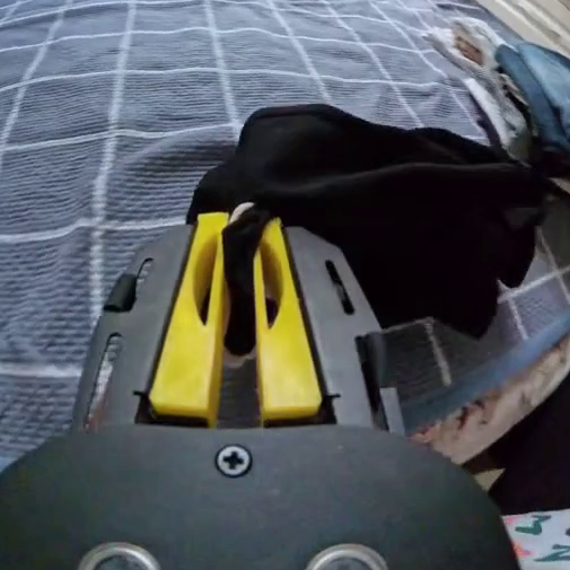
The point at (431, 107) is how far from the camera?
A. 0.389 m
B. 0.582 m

B. 0.582 m

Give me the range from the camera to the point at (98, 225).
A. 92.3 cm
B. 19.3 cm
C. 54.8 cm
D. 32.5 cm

D. 32.5 cm

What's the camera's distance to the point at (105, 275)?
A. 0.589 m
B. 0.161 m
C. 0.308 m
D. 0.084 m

C. 0.308 m

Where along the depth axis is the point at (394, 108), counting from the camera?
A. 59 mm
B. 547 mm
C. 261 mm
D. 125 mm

B. 547 mm

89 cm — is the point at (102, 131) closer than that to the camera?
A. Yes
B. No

A. Yes

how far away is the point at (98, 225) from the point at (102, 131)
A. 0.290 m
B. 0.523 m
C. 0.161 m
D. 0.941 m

C. 0.161 m

